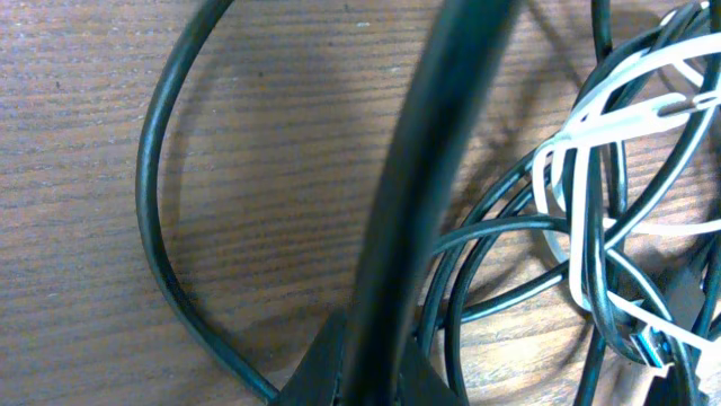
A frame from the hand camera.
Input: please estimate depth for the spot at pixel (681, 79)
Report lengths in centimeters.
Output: 14.4 cm.
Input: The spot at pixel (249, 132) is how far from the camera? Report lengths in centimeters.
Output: 10.7 cm.
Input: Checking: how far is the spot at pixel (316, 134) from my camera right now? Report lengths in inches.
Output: 4.4 in.
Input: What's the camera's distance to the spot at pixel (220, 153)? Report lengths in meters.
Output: 0.105 m.
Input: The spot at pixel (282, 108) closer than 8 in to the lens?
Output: Yes.
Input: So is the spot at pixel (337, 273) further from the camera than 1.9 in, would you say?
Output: Yes.
